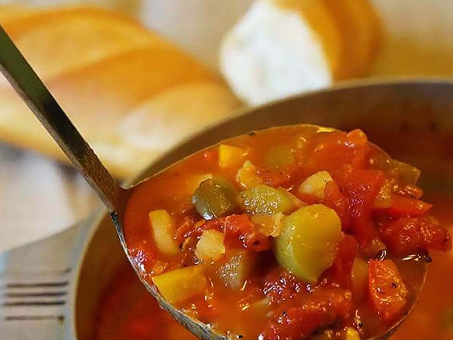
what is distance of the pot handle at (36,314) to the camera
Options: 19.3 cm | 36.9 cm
36.9 cm
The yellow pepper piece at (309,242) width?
1.5 cm
